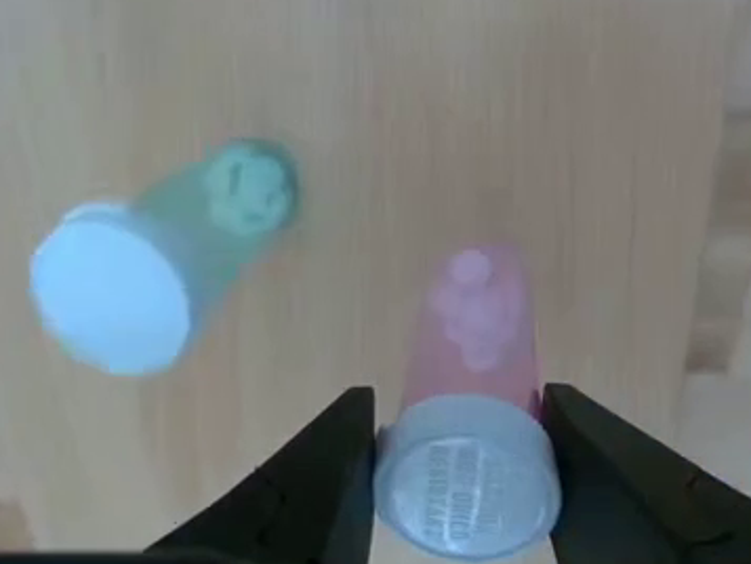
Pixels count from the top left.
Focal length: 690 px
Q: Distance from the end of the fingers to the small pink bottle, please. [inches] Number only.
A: 0.9
